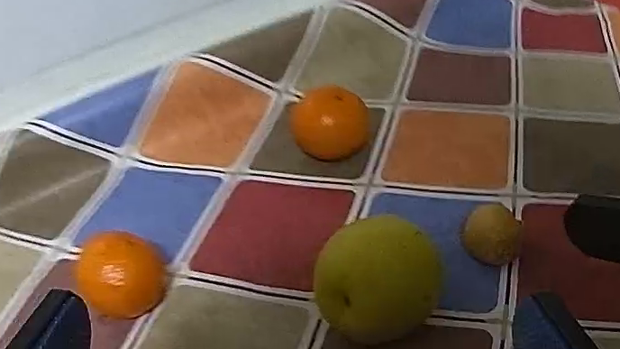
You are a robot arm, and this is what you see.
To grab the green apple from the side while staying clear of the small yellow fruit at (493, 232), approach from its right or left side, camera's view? left
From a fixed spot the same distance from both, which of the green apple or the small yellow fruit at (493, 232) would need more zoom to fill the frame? the small yellow fruit
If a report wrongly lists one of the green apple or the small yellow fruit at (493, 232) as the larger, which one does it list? the small yellow fruit
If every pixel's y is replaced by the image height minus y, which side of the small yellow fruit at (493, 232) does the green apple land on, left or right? left
